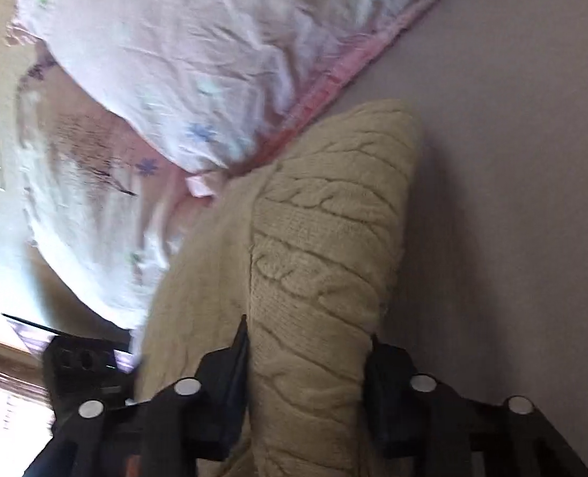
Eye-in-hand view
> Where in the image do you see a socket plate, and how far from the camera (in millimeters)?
Socket plate not found
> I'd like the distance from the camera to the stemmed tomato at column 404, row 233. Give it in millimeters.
Not found
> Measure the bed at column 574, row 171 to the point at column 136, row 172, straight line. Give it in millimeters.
366 mm
